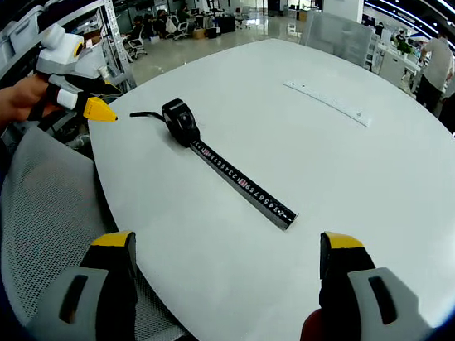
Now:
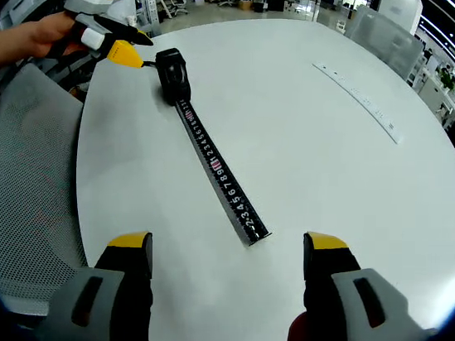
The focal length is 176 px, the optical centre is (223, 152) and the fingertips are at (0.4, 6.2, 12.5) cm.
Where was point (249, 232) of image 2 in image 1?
[284, 219]
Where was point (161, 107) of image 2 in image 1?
[177, 150]
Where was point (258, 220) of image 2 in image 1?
[287, 209]
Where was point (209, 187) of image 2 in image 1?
[243, 200]
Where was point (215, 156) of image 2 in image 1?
[239, 177]
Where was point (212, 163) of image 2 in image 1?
[239, 182]
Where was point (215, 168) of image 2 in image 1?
[243, 185]
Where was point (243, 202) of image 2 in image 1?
[271, 201]
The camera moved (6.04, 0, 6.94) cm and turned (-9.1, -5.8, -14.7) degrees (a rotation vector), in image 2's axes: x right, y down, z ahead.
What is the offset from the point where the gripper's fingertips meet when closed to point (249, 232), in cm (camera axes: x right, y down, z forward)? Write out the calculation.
Match in image 1: (284, 219)
Lens distortion: too large to triangulate
Estimated depth ≈ 16.2 cm
Right of the camera ≈ 2.6 cm
Down from the camera ≈ 8.0 cm
Offset = (right, down, depth) - fingertips = (2.6, 8.0, 16.2) - (0.4, 6.2, 12.5) = (2.2, 1.8, 3.7) cm
Between the fingers? no
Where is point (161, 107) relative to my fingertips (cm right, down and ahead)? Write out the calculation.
Match in image 1: (177, 150)
Lens distortion: too large to triangulate
Estimated depth ≈ 28.7 cm
Right of the camera ≈ -10.8 cm
Down from the camera ≈ -7.9 cm
Offset = (right, down, depth) - fingertips = (-10.8, -7.9, 28.7) - (0.4, 6.2, 12.5) = (-11.2, -14.1, 16.2) cm
Between the fingers? no
